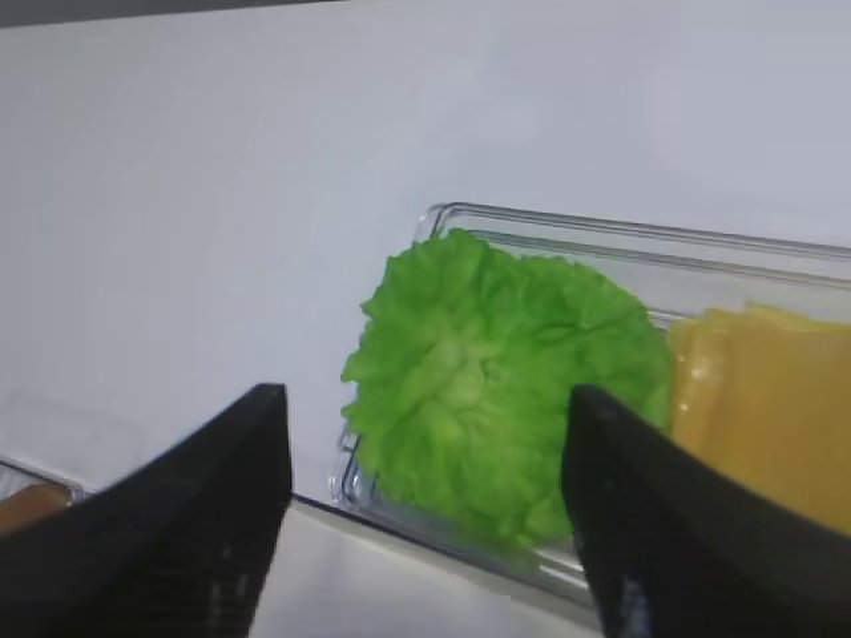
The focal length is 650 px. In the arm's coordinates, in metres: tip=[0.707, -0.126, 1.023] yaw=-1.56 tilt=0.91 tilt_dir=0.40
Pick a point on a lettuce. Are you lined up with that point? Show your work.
Lettuce: at (480, 338)
Going straight down, the gripper lands at: (614, 526)
Error right in the picture ≈ -0.037 m
Error up in the picture ≈ 0.071 m
Picture right, in the arm's axes = (cos(yaw), sin(yaw)) = (cos(-1.56), sin(-1.56)) = (0.011, -1.000)
Picture up, in the arm's axes = (-sin(yaw), cos(yaw)) = (1.000, 0.011)
Move = error right * picture right + error up * picture up = -0.037 * (0.011, -1.000) + 0.071 * (1.000, 0.011) = (0.071, 0.038) m
Target = tip + move = (0.707, -0.126) + (0.071, 0.038) = (0.778, -0.088) m
Length of the move = sqrt(0.071^2 + 0.038^2) = 0.081 m
Lined up (within 0.02 m)? 0.081 >= 0.02, so no
